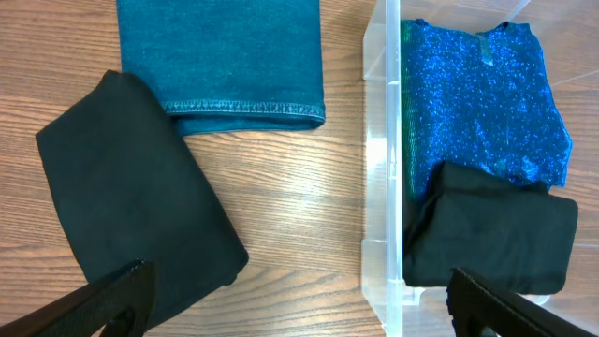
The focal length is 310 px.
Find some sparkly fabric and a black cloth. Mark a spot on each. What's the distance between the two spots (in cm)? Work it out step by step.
Sparkly fabric: at (483, 123), depth ≈ 35.4 cm
Black cloth: at (140, 211), depth ≈ 29.6 cm
Gap in the image plane ≈ 38.3 cm
Depth gap = 35.4 - 29.6 = 5.8 cm
Straight-line distance = √(gap in the image plane² + depth gap²) = √(38.3² + 5.8²) = 38.7 cm
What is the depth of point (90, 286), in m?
0.072
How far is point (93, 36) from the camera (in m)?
0.364
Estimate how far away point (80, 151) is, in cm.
29.4
